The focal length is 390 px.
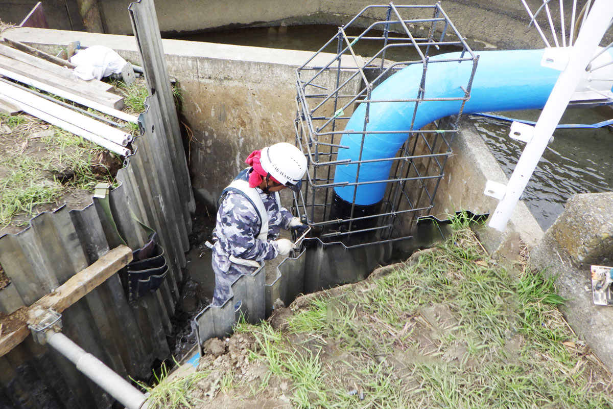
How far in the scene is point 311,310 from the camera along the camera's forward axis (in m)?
3.46

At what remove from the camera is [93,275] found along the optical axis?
3424 mm

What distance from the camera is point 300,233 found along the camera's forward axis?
15.8ft

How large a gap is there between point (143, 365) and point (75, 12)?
8.78 m

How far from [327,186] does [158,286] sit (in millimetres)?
2085

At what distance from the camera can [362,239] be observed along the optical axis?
5.05 metres

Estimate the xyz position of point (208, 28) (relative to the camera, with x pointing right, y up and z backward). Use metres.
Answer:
(-2.74, 4.91, -10.88)

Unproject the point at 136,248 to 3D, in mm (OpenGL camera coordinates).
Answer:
(-1758, -456, -4027)

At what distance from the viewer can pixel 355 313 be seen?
11.3ft

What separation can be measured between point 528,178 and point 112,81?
526 cm

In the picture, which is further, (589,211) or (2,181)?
(2,181)

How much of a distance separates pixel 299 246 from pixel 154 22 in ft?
10.5

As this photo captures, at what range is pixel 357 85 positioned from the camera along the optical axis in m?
5.62

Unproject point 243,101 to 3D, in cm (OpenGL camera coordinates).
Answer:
(-95, 155, -589)

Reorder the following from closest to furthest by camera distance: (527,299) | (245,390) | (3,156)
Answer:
(245,390) → (527,299) → (3,156)

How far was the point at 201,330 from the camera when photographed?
2.98 metres

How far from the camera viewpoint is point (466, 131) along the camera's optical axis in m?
4.57

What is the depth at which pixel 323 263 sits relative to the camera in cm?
415

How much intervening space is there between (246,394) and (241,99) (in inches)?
168

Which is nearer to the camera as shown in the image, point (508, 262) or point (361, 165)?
point (508, 262)

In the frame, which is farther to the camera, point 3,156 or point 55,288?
point 3,156

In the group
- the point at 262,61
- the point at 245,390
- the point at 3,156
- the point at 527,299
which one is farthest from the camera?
the point at 262,61

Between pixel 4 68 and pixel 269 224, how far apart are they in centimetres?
402
